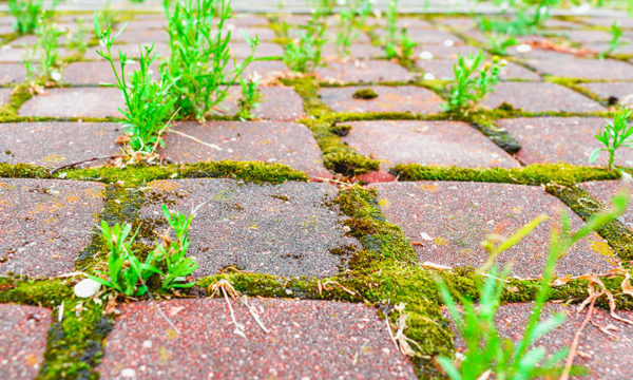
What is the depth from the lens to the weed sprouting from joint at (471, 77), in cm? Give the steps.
Opposite edges: (481, 49), (454, 112)
Real size across the line of sight ≈ 7.7 cm
Apparent size = √((481 - 454)² + (112 - 49)²) = 69 px
Focal length ≈ 900 px
Distance = focal length · real size / apparent size = 900 · 7.7 / 69 = 100.4 cm
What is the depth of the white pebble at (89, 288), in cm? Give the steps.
Opposite edges: (73, 288), (100, 288)
Real size across the line of sight ≈ 2.1 cm
Apparent size = 100 - 73 = 27 px
Distance = focal length · real size / apparent size = 900 · 2.1 / 27 = 70.0 cm
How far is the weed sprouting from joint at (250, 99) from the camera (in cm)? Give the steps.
Opposite edges: (252, 73), (249, 119)
Real size across the line of sight ≈ 5.1 cm
Apparent size = √((252 - 249)² + (119 - 73)²) = 46 px
Distance = focal length · real size / apparent size = 900 · 5.1 / 46 = 99.8 cm
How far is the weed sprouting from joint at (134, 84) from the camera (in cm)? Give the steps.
Opposite edges: (97, 14), (144, 152)
Real size across the line of sight ≈ 13.7 cm
Apparent size = √((144 - 97)² + (152 - 14)²) = 146 px
Distance = focal length · real size / apparent size = 900 · 13.7 / 146 = 84.5 cm
